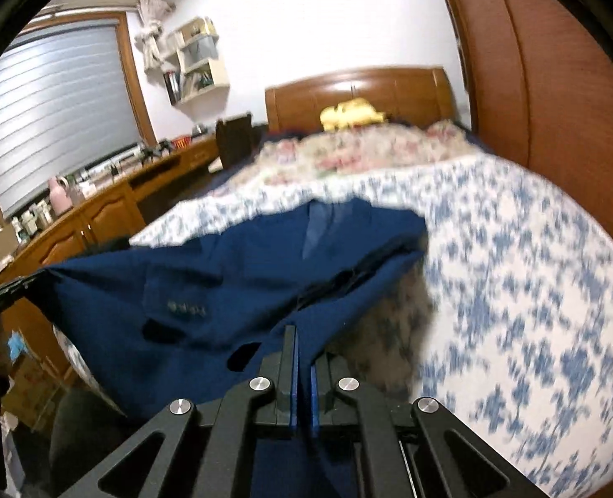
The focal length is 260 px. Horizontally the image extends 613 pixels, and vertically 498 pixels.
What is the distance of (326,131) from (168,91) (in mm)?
1487

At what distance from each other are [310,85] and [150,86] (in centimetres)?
140.9

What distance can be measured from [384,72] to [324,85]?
1.485ft

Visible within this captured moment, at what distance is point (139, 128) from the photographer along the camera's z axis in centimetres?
167.3

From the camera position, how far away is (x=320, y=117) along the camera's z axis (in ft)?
5.56

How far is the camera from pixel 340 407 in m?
0.07

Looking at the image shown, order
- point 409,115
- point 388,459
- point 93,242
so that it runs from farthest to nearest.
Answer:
1. point 409,115
2. point 93,242
3. point 388,459

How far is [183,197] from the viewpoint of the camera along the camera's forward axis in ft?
5.62

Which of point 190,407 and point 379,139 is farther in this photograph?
point 379,139

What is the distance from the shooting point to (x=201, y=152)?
1.86 meters

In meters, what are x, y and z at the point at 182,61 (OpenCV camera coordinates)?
(-1.033, -1.624, 1.589)

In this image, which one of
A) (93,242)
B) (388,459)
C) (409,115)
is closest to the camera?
(388,459)

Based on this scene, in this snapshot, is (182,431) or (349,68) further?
(349,68)

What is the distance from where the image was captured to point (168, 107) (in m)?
1.89

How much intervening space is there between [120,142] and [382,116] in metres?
1.98

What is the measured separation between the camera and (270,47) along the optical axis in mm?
1571

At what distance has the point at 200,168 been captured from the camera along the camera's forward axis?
6.118 feet

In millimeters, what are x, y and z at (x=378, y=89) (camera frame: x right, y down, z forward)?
(503, -1121, 1518)

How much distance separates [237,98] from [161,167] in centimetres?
87.9

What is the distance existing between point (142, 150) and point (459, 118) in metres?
2.42

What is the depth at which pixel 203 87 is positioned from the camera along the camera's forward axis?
174.8 cm

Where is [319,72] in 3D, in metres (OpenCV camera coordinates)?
(0.103, -1.326, 1.611)

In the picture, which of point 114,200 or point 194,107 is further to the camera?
point 194,107
